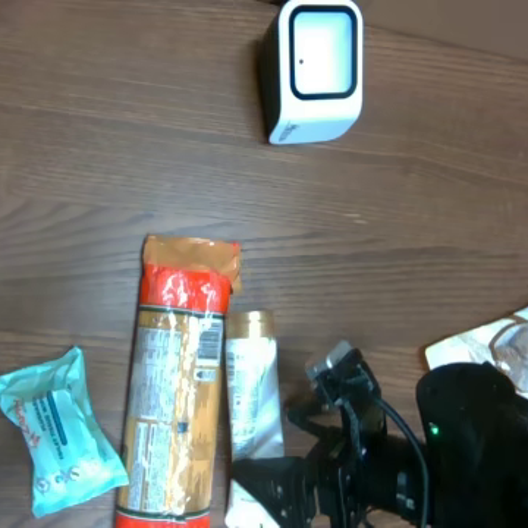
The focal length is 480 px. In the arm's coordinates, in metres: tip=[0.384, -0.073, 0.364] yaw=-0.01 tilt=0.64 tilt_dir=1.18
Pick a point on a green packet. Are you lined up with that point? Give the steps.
Green packet: at (41, 395)
Spot straight below the gripper: (107, 349)
Offset right in the picture ≈ -0.055 m
Offset up in the picture ≈ -0.039 m
Picture right, in the arm's axes = (cos(yaw), sin(yaw)) = (cos(-0.01), sin(-0.01)) = (1.000, -0.010)
Picture up, in the arm's axes = (-sin(yaw), cos(yaw)) = (0.010, 1.000)
Move = offset right · picture right + offset up · picture up = -0.055 · (1.000, -0.010) + (-0.039) · (0.010, 1.000) = (-0.055, -0.038) m
New position = tip + move = (0.384, -0.073) + (-0.055, -0.038) = (0.329, -0.111) m
Distance to move = √((-0.055)² + (-0.038)²) = 0.067 m
Lined up (within 0.02 m)? 0.067 ≥ 0.02, so no
